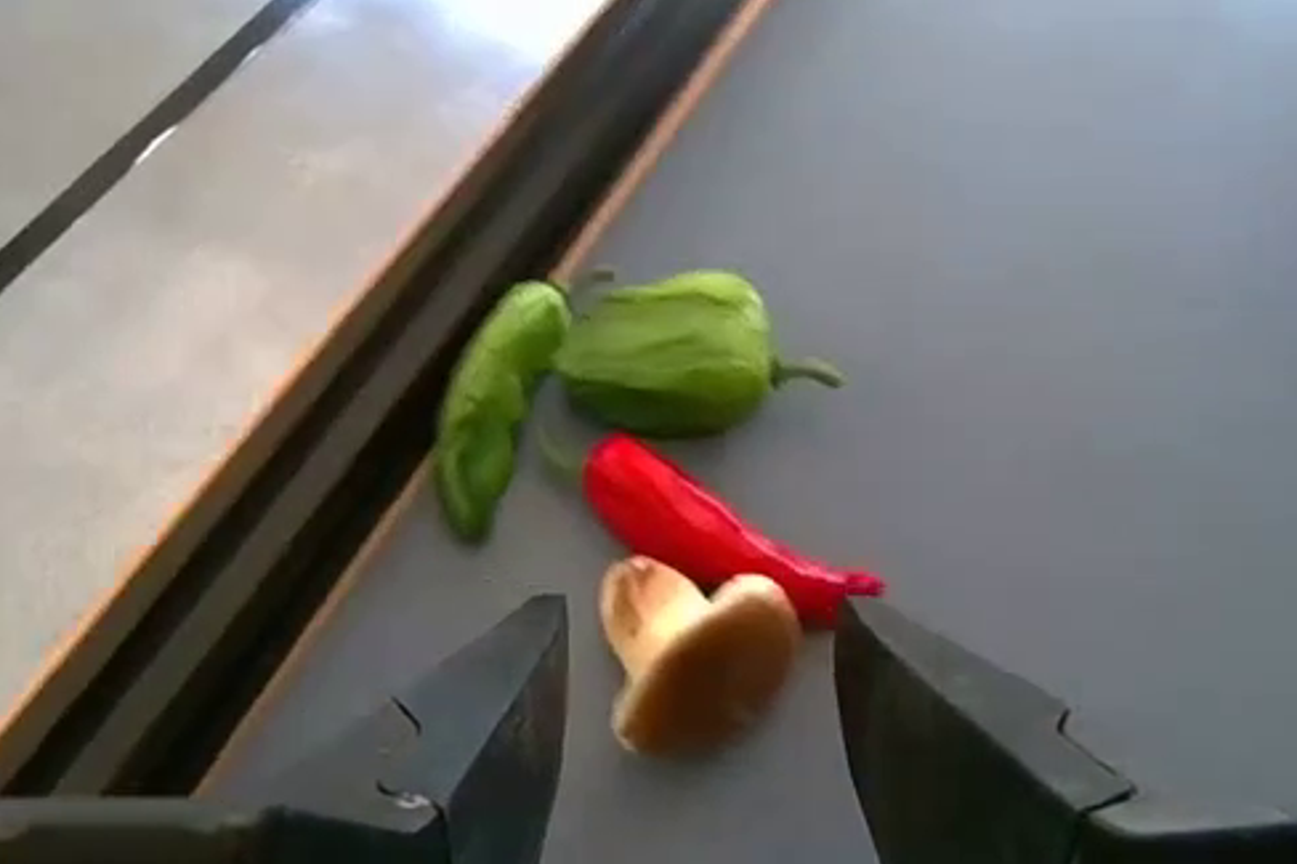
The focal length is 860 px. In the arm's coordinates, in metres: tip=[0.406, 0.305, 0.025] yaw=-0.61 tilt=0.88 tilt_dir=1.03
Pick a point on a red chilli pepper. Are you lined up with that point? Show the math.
Red chilli pepper: pixel (663, 514)
Going straight down, the gripper lands at: (713, 683)
Gap right in the image ≈ -0.007 m
Gap up in the image ≈ 0.031 m
Image right, in the arm's axes = (cos(yaw), sin(yaw)) = (cos(-0.61), sin(-0.61)) = (0.820, -0.573)
Image up, in the arm's axes = (-sin(yaw), cos(yaw)) = (0.573, 0.820)
Move = gap right × image right + gap up × image up = -0.007 × (0.820, -0.573) + 0.031 × (0.573, 0.820) = (0.012, 0.029) m
Target = tip + move = (0.406, 0.305) + (0.012, 0.029) = (0.418, 0.334) m
Length of the move = √(0.012² + 0.029²) = 0.031 m
Lined up (within 0.02 m)? 0.031 ≥ 0.02, so no
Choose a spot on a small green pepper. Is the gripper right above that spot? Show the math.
Small green pepper: pixel (514, 341)
Going straight down, the gripper lands at: (713, 683)
Gap right in the image ≈ -0.033 m
Gap up in the image ≈ 0.063 m
Image right, in the arm's axes = (cos(yaw), sin(yaw)) = (cos(-0.61), sin(-0.61)) = (0.820, -0.573)
Image up, in the arm's axes = (-sin(yaw), cos(yaw)) = (0.573, 0.820)
Move = gap right × image right + gap up × image up = -0.033 × (0.820, -0.573) + 0.063 × (0.573, 0.820) = (0.009, 0.071) m
Target = tip + move = (0.406, 0.305) + (0.009, 0.071) = (0.415, 0.376) m
Length of the move = √(0.009² + 0.071²) = 0.072 m
Lined up (within 0.02 m)? 0.072 ≥ 0.02, so no
